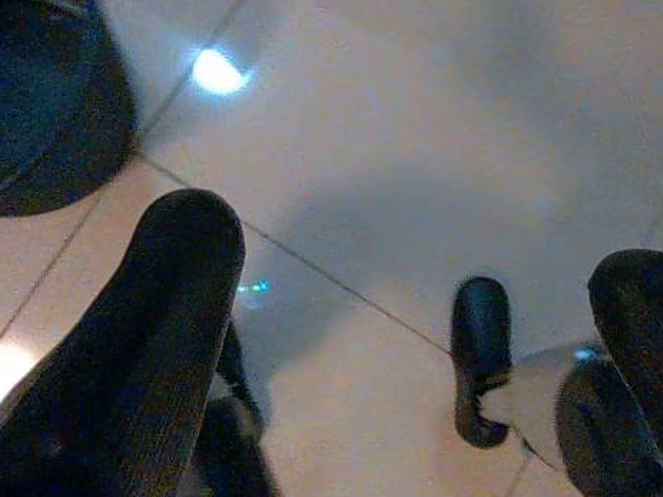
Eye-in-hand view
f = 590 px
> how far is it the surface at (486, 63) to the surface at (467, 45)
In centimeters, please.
about 3.0 centimetres
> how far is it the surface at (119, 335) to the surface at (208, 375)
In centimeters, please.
about 2.3 centimetres
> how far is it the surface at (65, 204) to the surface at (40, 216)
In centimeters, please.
about 5.7 centimetres
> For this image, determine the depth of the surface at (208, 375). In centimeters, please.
about 9.1 centimetres
